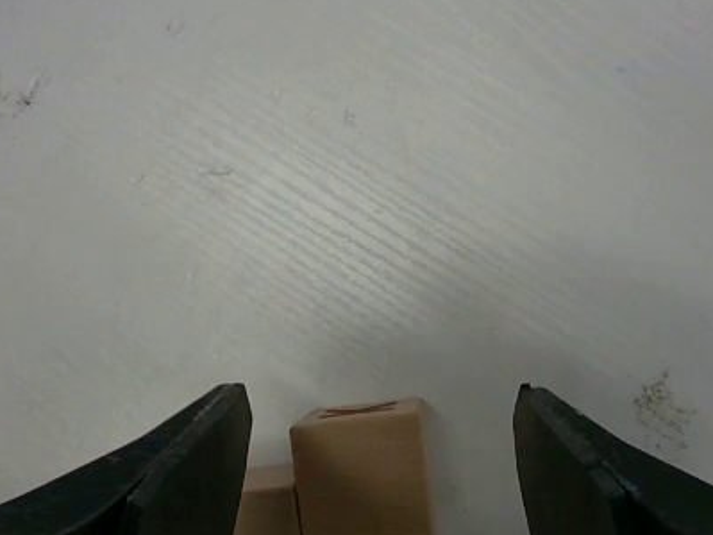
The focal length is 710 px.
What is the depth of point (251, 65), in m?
0.191
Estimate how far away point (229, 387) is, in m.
0.148
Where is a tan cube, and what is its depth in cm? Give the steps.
Pixel: (358, 457)
Edges: (297, 485), (425, 471)
Apparent size = √((425 − 297)² + (485 − 471)²) = 129 px
Real size ≈ 2.9 cm
Depth = focal length × real size ÷ apparent size = 710 × 2.9 ÷ 129 = 16.0 cm
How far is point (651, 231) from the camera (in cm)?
18.1
